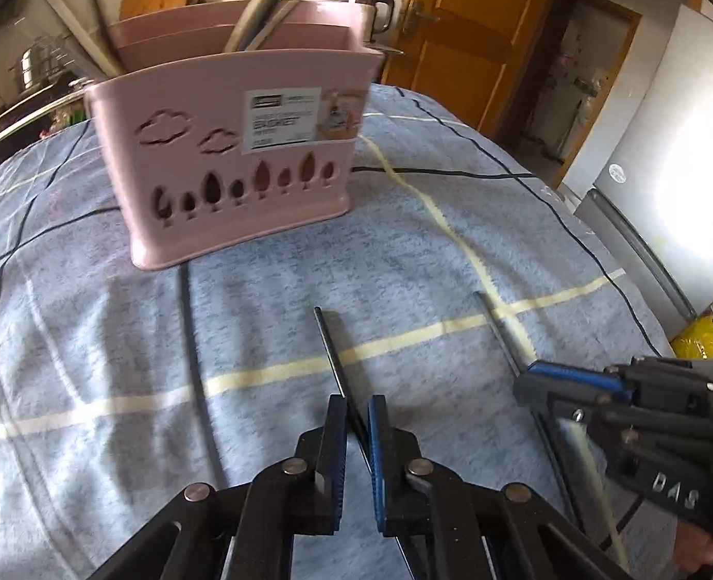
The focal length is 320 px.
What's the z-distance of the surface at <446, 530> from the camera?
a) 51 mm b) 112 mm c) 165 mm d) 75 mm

a)

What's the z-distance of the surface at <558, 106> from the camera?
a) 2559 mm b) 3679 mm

a)

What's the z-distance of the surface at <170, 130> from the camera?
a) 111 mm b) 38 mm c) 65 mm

a)

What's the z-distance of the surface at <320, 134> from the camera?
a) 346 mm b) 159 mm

b)

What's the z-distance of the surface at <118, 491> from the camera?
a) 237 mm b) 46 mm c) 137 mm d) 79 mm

d)

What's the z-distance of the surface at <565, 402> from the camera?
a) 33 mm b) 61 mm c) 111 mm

c)

